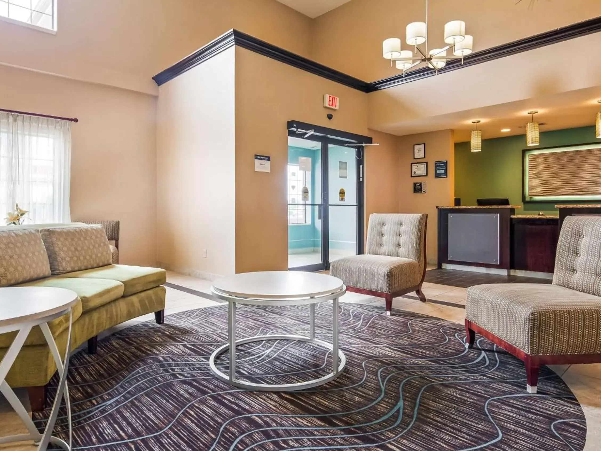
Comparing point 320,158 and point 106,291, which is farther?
point 320,158

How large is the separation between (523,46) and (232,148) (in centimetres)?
381

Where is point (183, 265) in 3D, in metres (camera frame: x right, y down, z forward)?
(-1.71, 0.59, 5.55)

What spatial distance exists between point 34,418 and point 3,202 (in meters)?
4.07

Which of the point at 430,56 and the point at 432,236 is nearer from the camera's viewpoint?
the point at 430,56

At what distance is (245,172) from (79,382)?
3079 mm

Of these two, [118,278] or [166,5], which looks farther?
[166,5]

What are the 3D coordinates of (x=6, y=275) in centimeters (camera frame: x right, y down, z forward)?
(-193, 33, 245)

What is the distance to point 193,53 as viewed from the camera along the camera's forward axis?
514 centimetres

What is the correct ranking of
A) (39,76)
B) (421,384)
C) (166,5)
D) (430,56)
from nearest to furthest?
(421,384)
(430,56)
(39,76)
(166,5)

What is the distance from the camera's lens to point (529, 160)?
7.41 metres

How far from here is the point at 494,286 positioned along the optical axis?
251 centimetres

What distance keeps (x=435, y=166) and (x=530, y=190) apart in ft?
7.22

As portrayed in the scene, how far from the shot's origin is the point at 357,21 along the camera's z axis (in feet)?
24.1

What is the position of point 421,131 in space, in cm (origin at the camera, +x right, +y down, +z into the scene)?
(213, -165, 684)

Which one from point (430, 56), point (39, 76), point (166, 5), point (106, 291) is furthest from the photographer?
point (166, 5)

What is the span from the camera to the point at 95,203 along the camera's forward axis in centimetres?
552

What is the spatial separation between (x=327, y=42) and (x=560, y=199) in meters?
5.40

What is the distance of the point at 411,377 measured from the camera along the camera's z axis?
2212mm

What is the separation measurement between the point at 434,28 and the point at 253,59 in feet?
11.0

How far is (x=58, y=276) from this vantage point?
9.36 feet

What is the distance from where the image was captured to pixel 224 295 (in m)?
2.14

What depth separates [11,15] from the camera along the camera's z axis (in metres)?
4.73
